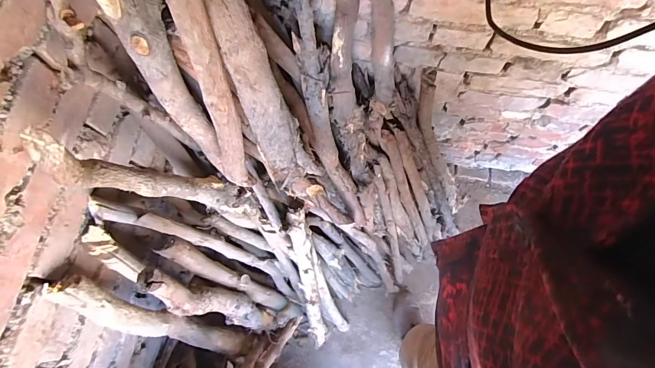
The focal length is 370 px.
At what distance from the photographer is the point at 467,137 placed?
1126 millimetres

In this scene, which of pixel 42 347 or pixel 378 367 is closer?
pixel 42 347

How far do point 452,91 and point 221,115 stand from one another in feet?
2.026

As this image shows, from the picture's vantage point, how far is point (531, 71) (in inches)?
31.38

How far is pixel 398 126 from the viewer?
2.959ft

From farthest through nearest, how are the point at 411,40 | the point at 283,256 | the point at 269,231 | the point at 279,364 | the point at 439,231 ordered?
1. the point at 439,231
2. the point at 279,364
3. the point at 283,256
4. the point at 269,231
5. the point at 411,40

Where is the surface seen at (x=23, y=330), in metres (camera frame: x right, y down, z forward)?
(-0.407, 0.196, 0.491)

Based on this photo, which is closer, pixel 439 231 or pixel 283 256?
pixel 283 256

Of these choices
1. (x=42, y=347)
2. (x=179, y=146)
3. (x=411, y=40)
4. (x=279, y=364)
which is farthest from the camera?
(x=279, y=364)

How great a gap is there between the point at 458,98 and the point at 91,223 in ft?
2.792

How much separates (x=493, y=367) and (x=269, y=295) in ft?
2.692

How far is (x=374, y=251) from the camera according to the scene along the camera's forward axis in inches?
42.03

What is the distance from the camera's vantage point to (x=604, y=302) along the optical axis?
0.428 feet

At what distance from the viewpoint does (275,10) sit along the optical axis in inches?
29.09

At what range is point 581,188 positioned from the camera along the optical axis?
19.4 cm

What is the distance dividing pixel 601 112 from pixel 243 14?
34.49 inches

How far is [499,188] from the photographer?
1311mm

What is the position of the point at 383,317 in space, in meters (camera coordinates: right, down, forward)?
(0.179, 0.427, 1.167)

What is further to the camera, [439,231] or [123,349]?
[439,231]

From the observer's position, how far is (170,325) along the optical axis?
0.726 m

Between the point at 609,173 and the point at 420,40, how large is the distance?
66.9cm

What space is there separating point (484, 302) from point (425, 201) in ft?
2.902

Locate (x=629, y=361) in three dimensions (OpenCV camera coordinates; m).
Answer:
(0.092, 0.054, 0.112)
